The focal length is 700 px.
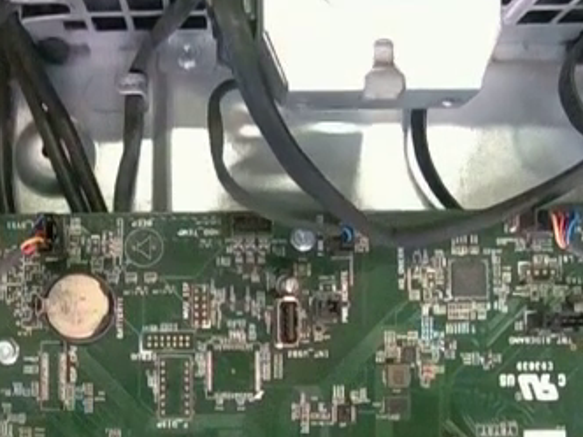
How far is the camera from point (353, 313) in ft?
0.725

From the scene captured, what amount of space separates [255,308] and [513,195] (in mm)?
96

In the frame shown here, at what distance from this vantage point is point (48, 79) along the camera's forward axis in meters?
0.231

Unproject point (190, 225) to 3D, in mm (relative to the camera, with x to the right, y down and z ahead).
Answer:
(-32, 2, 221)

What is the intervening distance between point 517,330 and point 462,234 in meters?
0.036

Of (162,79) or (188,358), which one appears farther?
(162,79)

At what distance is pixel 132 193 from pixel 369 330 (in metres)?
0.091

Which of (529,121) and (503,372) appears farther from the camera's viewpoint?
(529,121)

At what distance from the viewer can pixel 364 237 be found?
0.740ft

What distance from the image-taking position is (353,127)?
0.245 metres

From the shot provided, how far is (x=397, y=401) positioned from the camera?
217 mm

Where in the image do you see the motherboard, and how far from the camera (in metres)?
(345, 381), 0.217 metres

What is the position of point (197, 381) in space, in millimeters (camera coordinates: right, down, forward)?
(-29, 51, 213)

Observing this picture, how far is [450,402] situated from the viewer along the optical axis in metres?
0.219

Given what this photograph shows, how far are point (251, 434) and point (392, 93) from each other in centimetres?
11.4

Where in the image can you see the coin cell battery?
[78,306]

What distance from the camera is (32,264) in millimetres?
214

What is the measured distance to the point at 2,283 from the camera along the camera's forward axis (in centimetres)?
21.2
